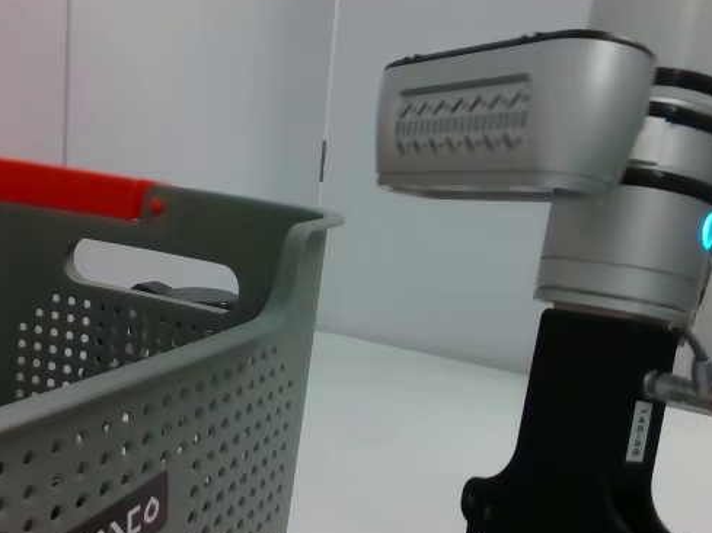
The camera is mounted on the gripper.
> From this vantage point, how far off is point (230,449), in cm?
34.7
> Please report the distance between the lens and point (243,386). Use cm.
34.9
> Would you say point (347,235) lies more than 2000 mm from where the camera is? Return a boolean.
false
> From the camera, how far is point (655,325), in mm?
284
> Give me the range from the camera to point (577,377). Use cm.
28.8
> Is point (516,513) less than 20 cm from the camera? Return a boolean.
false
